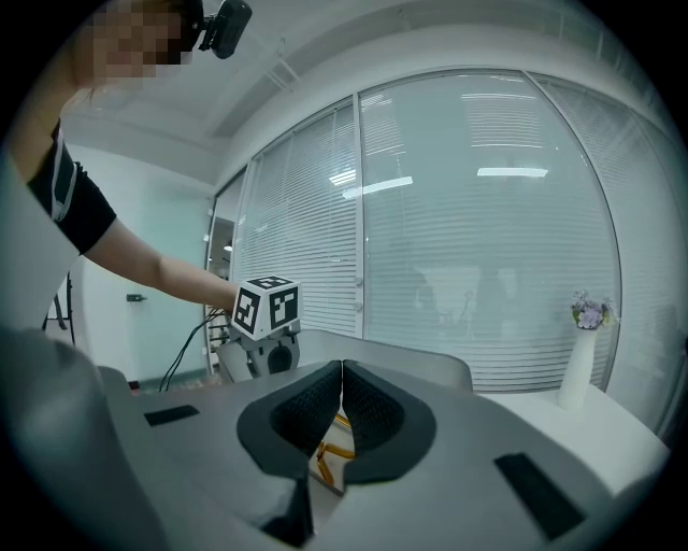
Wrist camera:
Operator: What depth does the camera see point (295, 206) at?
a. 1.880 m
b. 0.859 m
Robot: b
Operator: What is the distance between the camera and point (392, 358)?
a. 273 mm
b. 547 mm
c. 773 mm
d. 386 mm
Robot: a
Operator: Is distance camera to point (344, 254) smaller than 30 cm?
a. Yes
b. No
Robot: b
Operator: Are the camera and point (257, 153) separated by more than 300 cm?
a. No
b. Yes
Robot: a
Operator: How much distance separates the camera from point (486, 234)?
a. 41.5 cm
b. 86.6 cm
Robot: a
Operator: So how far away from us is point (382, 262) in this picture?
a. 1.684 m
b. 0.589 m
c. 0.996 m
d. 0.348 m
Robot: b
